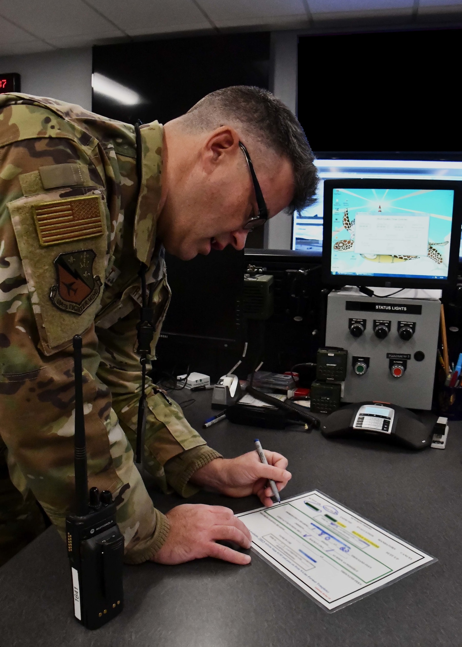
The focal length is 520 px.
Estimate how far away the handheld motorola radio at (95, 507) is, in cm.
63.7
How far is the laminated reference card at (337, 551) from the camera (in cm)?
82.6
